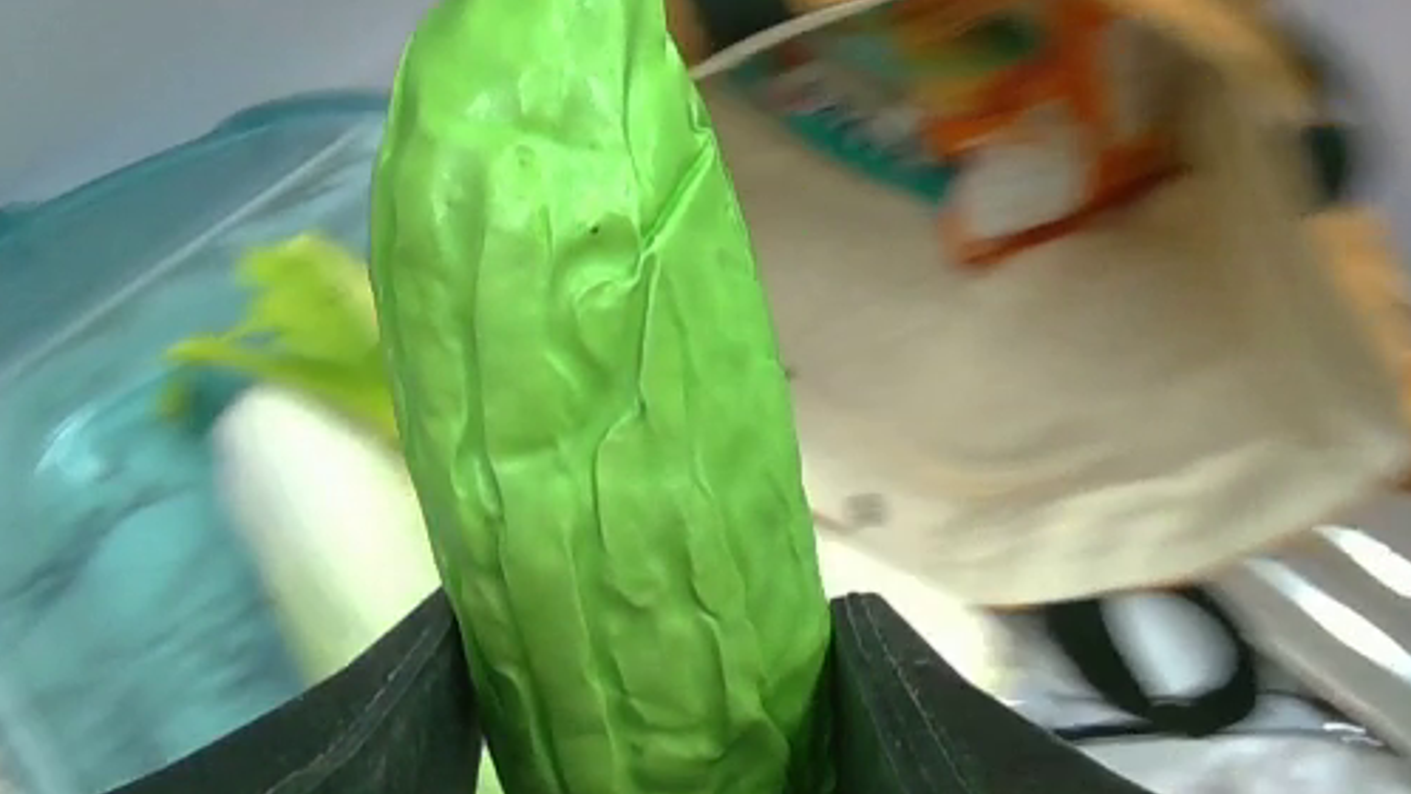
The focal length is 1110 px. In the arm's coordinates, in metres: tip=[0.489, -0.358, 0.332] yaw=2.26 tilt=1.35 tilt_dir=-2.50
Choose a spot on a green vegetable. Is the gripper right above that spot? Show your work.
Green vegetable: pixel (599, 406)
Spot straight below the gripper: (671, 615)
Gap right in the image ≈ -0.015 m
Gap up in the image ≈ 0.006 m
Image right, in the arm's axes = (cos(yaw), sin(yaw)) = (cos(2.26), sin(2.26)) = (-0.636, 0.772)
Image up, in the arm's axes = (-sin(yaw), cos(yaw)) = (-0.772, -0.636)
Move = gap right * image right + gap up * image up = -0.015 * (-0.636, 0.772) + 0.006 * (-0.772, -0.636) = (0.005, -0.015) m
New position = tip + move = (0.489, -0.358) + (0.005, -0.015) = (0.494, -0.373) m
Length of the move = sqrt(0.005^2 + (-0.015)^2) = 0.016 m
Lined up (within 0.02 m)? 0.016 < 0.02, so yes
